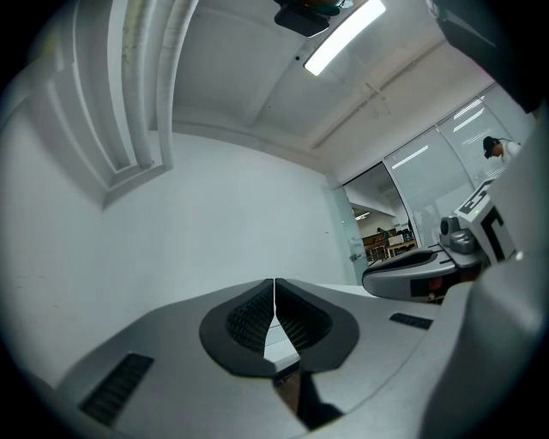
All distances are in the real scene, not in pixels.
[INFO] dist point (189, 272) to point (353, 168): 8.7 feet.
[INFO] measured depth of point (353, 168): 6.6 feet.
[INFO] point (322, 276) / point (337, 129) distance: 8.9 feet.
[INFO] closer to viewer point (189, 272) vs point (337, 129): Point (189, 272).
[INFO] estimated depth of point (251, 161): 4.5 feet.
